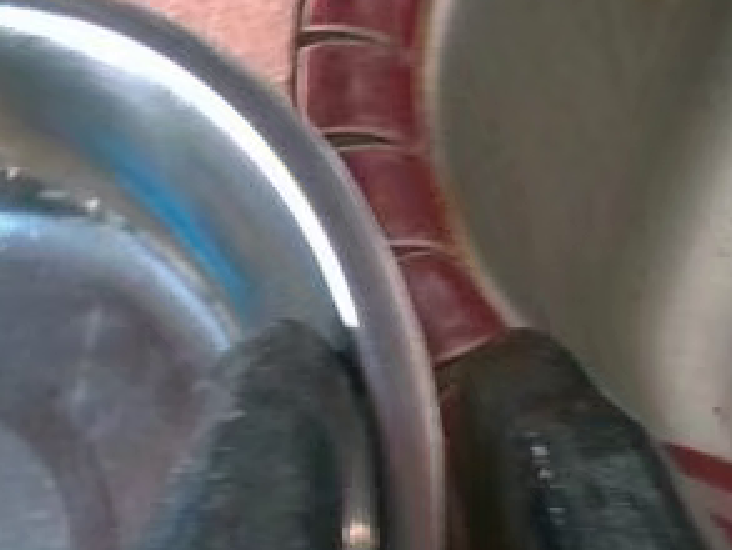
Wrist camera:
Which is closest to the camera between the point at (346, 318) and the point at (68, 221)? -> the point at (346, 318)
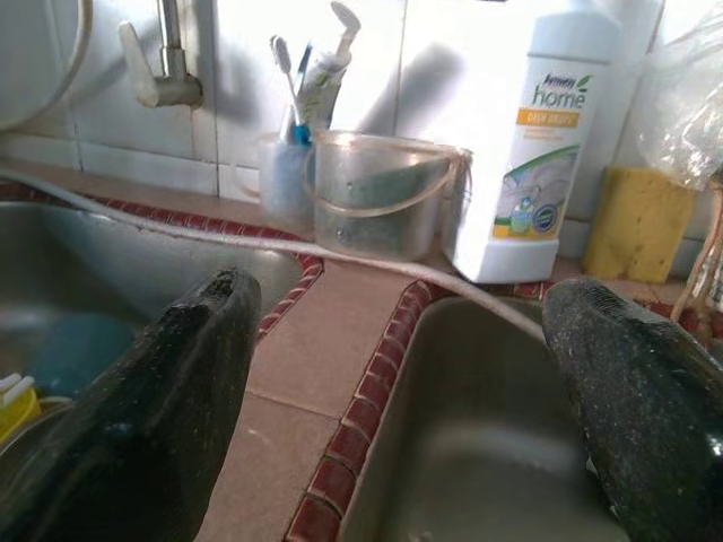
Which is closest to the camera between the point at (472, 43) and the point at (324, 505)? -> the point at (324, 505)
